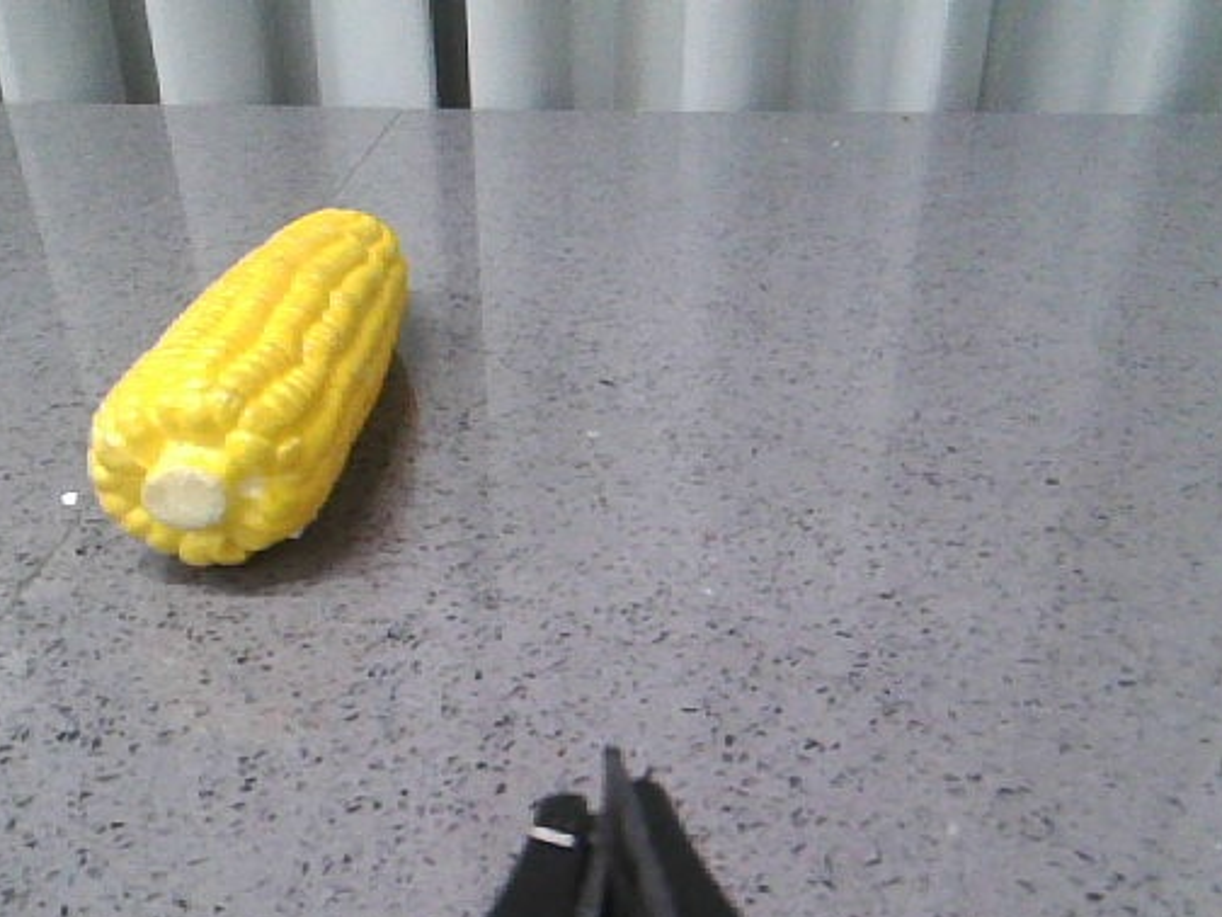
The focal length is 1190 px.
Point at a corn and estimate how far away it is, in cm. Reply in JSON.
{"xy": [224, 435], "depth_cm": 24.2}
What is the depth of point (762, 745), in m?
0.218
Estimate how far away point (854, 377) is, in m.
0.355
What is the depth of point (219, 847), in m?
0.197
